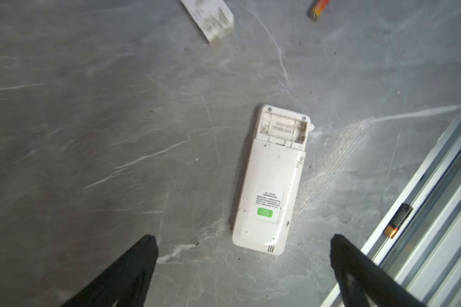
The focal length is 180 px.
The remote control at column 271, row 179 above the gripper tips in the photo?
Yes.

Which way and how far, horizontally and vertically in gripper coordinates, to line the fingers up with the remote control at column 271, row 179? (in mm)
The sideways and vertical offset from the gripper's axis to the remote control at column 271, row 179 is 30 millimetres to the right and 27 millimetres down.

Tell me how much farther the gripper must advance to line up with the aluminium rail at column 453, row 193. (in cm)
Roughly 9.3 centimetres.

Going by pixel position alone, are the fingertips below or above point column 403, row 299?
The fingertips appear above point column 403, row 299 in the 2D image.

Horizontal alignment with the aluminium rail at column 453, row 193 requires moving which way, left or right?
For the aluminium rail at column 453, row 193, it's right.

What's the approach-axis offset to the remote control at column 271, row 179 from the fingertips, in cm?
Looks like 8.8 centimetres.

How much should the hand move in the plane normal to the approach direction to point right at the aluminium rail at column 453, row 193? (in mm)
Go 235 millimetres to the right and 50 millimetres down.

